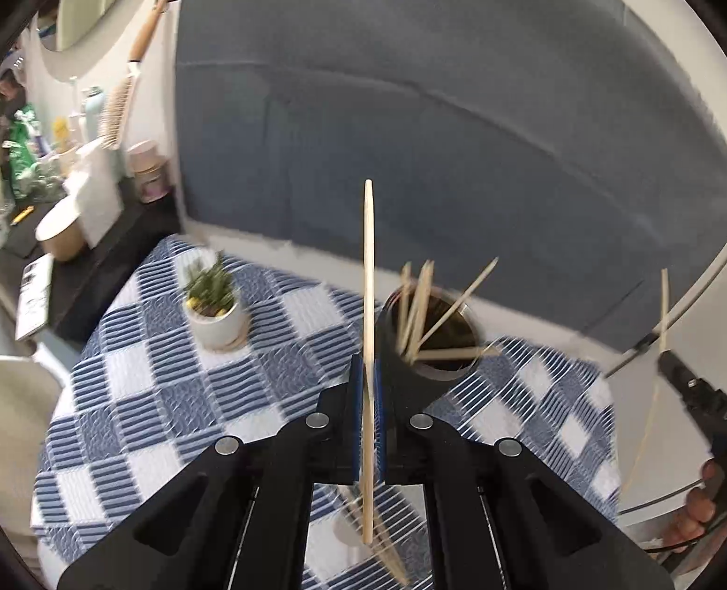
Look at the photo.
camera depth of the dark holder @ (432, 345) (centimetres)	31.9
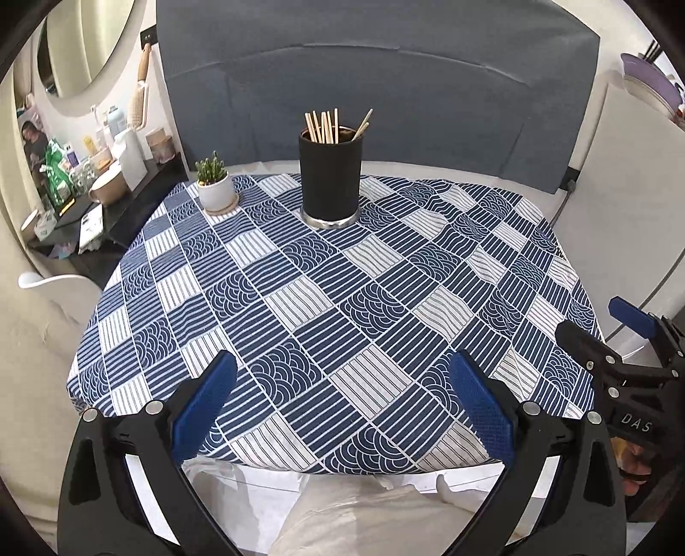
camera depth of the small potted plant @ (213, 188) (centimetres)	44.9
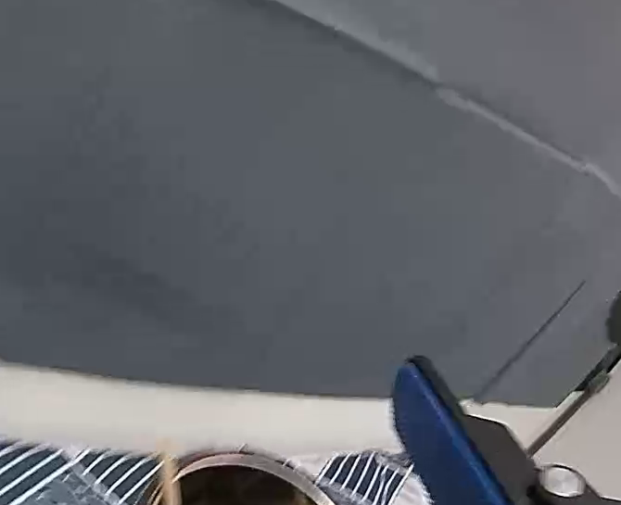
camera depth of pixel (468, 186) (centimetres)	43.3
